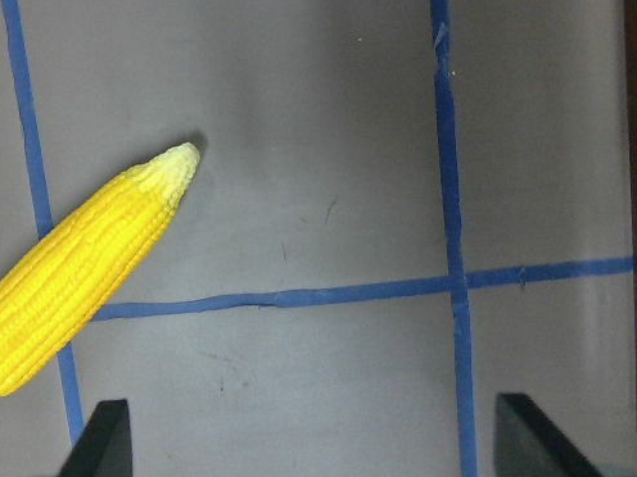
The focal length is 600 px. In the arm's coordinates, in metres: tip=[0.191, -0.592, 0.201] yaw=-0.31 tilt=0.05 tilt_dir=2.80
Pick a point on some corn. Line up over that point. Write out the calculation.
Corn: at (68, 276)
Going straight down, the gripper lands at: (300, 254)
Error right in the image ≈ -0.125 m
Error up in the image ≈ 0.000 m
Image right, in the arm's axes = (cos(yaw), sin(yaw)) = (cos(-0.31), sin(-0.31)) = (0.952, -0.305)
Image up, in the arm's axes = (-sin(yaw), cos(yaw)) = (0.305, 0.952)
Move = error right · image right + error up · image up = -0.125 · (0.952, -0.305) + 0.000 · (0.305, 0.952) = (-0.119, 0.038) m
Goal = tip + move = (0.191, -0.592) + (-0.119, 0.038) = (0.072, -0.554) m
Length of the move = √((-0.119)² + 0.038²) = 0.125 m
Lined up to begin with (within 0.02 m)? 0.125 ≥ 0.02, so no
